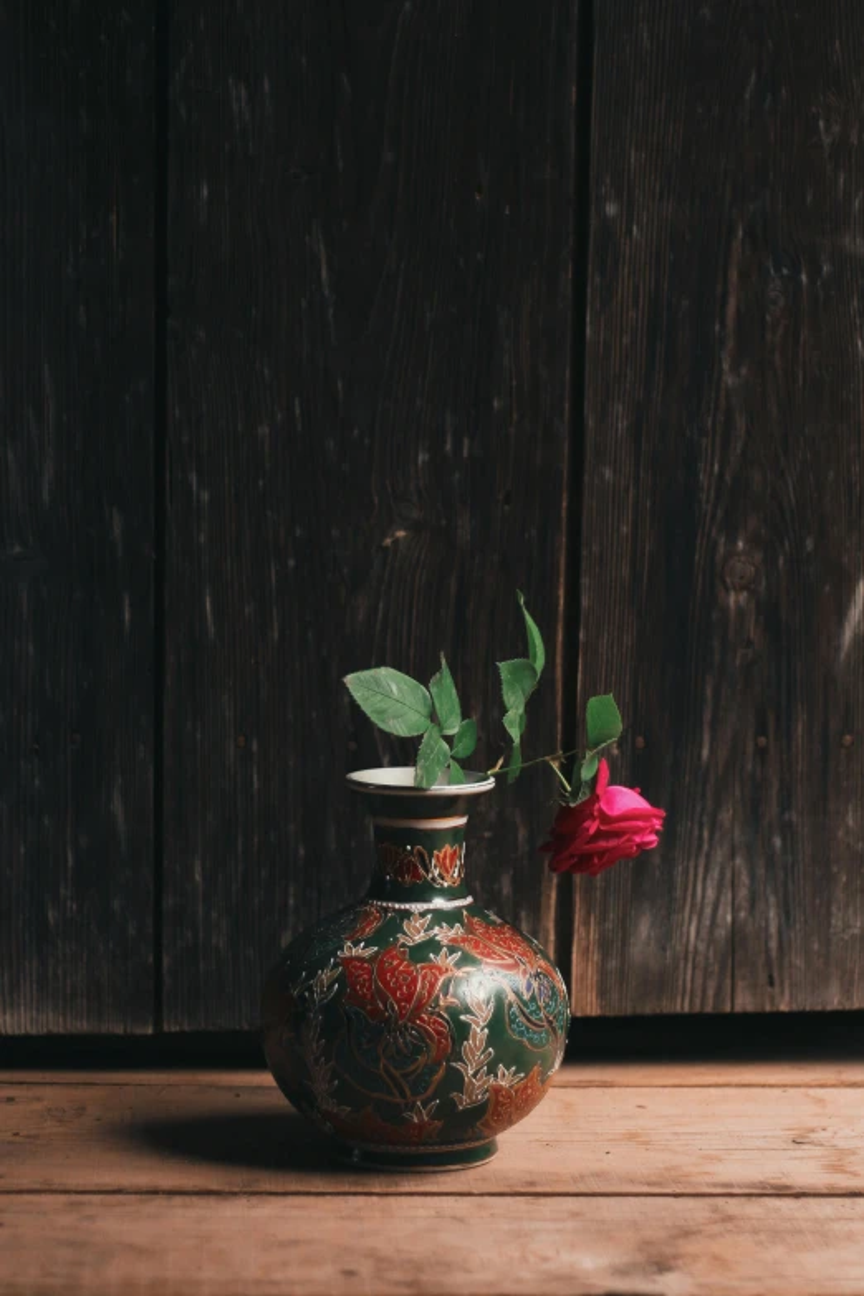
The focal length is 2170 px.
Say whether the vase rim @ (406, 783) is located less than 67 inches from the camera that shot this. Yes.
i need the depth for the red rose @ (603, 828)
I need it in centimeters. 111.8 centimeters.
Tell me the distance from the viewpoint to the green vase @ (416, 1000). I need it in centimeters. 106.2 centimeters.
